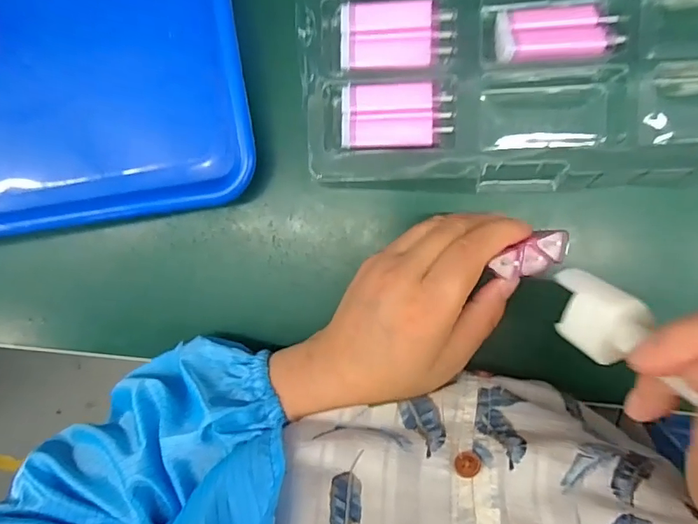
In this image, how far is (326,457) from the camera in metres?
0.233

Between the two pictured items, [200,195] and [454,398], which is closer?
[454,398]

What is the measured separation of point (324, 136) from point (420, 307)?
137 mm

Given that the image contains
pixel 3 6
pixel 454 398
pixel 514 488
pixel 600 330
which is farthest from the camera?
pixel 3 6

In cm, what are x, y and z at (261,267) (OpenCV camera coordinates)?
(-6.4, 0.4, 34.7)

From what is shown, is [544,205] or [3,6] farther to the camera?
[3,6]

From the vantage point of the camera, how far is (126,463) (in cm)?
27.5

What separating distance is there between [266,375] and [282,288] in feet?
0.236

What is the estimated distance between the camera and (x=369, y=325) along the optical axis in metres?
0.258

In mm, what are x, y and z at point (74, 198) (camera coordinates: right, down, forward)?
(-206, -48, 352)

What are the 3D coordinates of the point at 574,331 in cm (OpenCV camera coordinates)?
(9.7, 3.0, 20.8)

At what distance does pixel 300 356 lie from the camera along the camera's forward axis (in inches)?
11.69

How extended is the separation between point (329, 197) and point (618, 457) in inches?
8.73

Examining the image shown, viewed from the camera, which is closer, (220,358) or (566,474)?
(566,474)

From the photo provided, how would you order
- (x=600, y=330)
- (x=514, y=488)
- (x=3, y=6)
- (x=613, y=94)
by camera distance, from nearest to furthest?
(x=600, y=330) → (x=514, y=488) → (x=613, y=94) → (x=3, y=6)

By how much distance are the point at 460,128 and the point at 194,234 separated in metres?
0.201

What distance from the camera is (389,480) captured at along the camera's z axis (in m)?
0.228

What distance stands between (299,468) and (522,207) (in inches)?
8.46

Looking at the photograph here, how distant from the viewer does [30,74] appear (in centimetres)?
35.8

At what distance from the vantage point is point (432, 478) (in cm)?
22.8

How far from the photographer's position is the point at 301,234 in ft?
1.110

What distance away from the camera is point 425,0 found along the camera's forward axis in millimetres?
301

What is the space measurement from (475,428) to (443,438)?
20 mm
